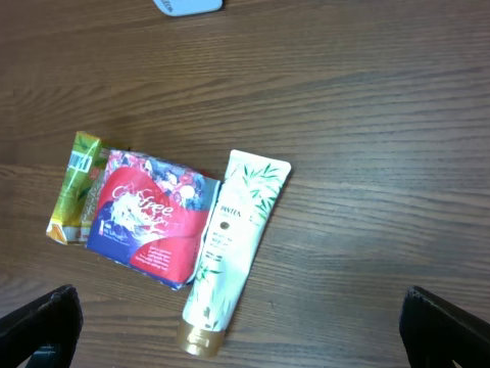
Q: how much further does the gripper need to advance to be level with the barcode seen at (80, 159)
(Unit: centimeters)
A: about 28.6 cm
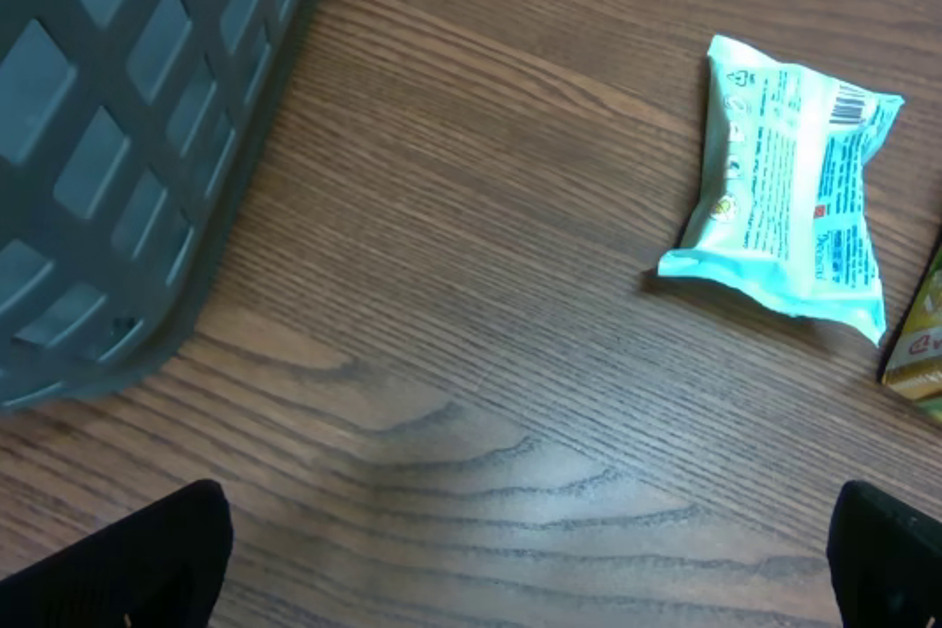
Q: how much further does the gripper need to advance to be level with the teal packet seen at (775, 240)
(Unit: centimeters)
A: about 13.1 cm
